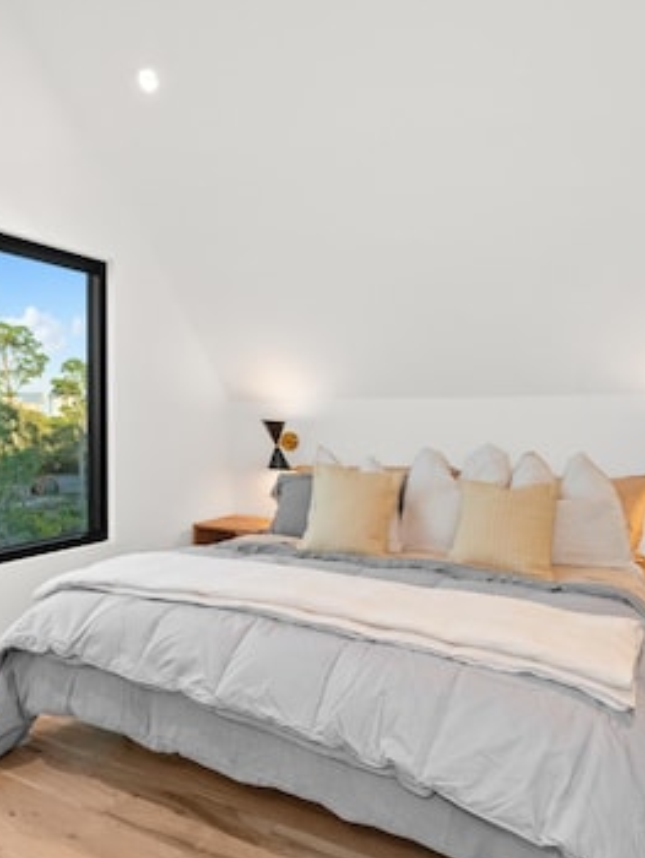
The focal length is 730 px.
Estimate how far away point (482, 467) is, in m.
3.604
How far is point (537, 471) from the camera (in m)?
3.404
